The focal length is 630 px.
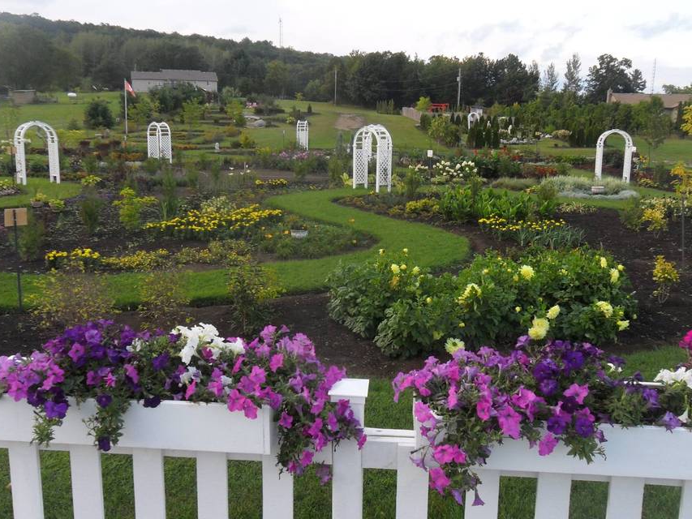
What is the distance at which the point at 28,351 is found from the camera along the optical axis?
4854 millimetres

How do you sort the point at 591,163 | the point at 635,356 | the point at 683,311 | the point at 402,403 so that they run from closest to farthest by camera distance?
the point at 402,403, the point at 635,356, the point at 683,311, the point at 591,163

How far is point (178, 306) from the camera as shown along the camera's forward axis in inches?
236

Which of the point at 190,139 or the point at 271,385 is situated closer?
the point at 271,385

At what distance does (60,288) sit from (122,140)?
26.2 meters

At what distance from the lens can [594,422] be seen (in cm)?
161

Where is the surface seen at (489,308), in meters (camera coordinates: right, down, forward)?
(1.07, 0.37, 4.75)

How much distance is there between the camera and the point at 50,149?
15.7 m

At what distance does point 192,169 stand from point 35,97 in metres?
41.8

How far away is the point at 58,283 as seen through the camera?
207 inches

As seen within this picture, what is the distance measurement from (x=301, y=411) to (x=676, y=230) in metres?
9.65

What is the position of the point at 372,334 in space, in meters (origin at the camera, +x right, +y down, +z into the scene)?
(0.21, 0.60, 5.04)

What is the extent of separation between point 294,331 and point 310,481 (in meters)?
2.53

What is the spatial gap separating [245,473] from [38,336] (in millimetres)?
3046

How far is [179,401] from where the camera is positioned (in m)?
1.68

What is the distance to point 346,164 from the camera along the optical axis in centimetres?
1816

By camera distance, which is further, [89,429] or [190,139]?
[190,139]

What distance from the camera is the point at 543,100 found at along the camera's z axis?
42909 millimetres

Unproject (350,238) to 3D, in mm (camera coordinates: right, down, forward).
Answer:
(68, -302, 8915)

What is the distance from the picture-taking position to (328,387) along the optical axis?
1709 millimetres

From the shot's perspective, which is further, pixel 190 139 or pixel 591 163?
pixel 190 139

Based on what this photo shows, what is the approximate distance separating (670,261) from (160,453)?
24.7 ft

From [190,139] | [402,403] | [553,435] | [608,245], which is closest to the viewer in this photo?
[553,435]
